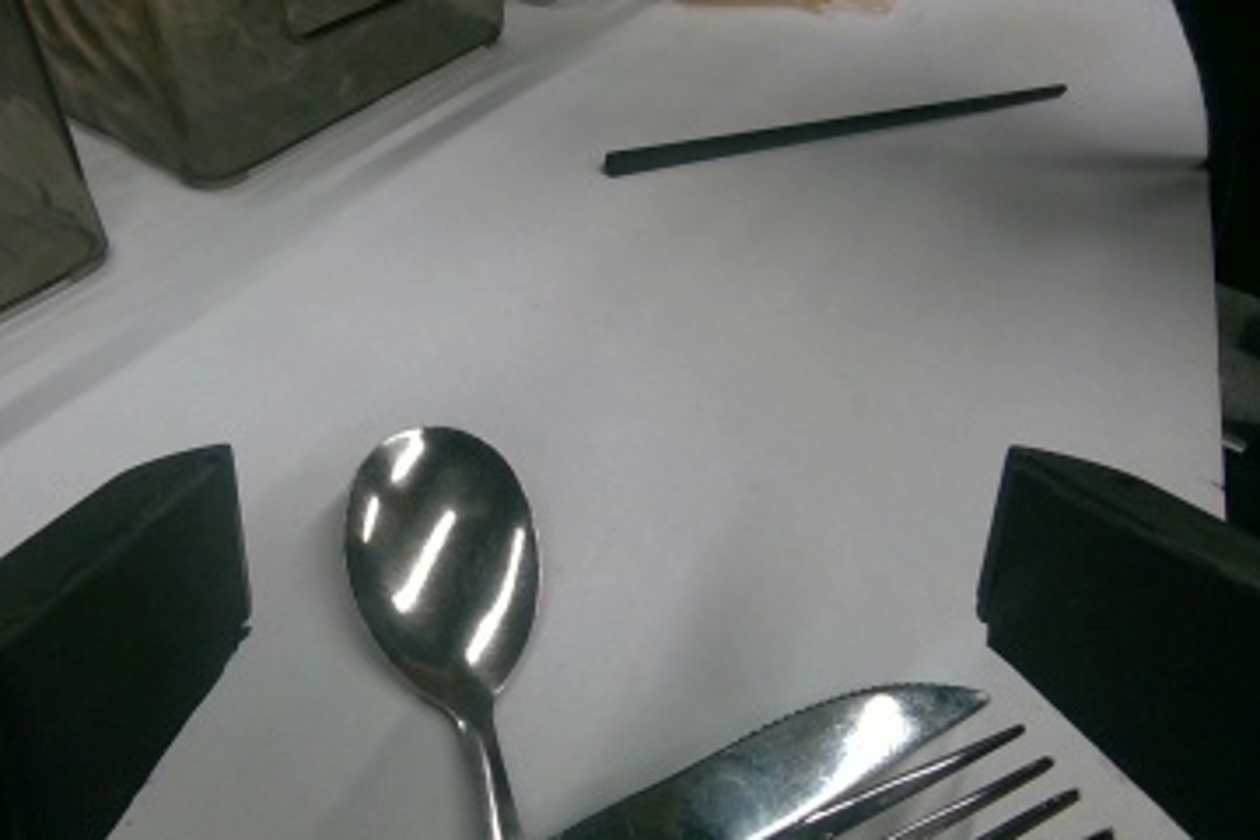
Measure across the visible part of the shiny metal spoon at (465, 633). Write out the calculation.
True size ≈ 2.7 cm
Edge pixels: (372, 633), (526, 633)
Apparent size = 526 - 372 = 154 px
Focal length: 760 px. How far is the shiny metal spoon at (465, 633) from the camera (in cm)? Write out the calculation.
Depth = focal length · true size / apparent size = 760 · 2.7 / 154 = 13.3 cm
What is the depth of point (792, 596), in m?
0.152
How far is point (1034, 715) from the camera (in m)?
0.142
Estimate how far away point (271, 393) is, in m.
0.169
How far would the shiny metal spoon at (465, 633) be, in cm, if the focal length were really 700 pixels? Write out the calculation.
Depth = focal length · true size / apparent size = 700 · 2.7 / 154 = 12.3 cm
